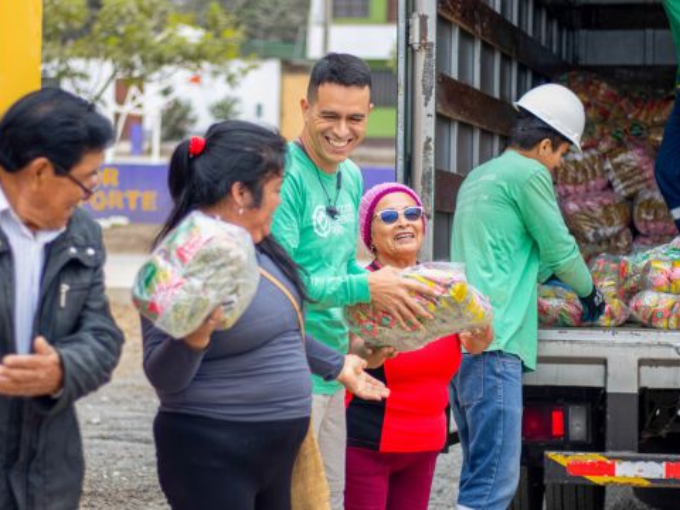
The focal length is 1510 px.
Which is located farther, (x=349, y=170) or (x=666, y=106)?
(x=666, y=106)

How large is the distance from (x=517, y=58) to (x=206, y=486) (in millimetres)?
4162

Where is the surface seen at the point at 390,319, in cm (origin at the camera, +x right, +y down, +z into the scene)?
(14, 18, 420)

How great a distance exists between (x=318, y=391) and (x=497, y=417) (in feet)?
3.58

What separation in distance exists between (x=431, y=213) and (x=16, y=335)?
2.79 meters

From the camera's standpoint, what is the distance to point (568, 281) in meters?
5.27

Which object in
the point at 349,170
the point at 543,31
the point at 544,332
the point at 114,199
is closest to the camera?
the point at 349,170

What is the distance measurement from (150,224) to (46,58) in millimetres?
3321

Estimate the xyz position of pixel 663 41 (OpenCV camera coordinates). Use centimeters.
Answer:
(179, -118, 843)

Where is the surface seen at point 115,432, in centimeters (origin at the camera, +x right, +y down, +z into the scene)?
(-147, 116, 987)

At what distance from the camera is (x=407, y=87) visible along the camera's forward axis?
18.3 ft

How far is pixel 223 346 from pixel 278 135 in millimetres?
522

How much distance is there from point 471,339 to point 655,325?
132cm

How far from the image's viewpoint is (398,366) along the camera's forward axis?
4539 mm

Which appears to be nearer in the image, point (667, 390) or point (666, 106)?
point (667, 390)

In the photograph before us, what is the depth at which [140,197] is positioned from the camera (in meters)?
24.4

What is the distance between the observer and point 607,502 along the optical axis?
794cm

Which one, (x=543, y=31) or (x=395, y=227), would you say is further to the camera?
(x=543, y=31)

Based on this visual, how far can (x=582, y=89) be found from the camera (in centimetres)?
790

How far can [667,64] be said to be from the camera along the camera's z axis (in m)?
8.44

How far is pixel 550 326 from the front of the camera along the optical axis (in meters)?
5.59

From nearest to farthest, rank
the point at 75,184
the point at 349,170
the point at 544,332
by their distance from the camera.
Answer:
the point at 75,184 < the point at 349,170 < the point at 544,332

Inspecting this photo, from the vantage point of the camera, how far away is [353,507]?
4.52 m
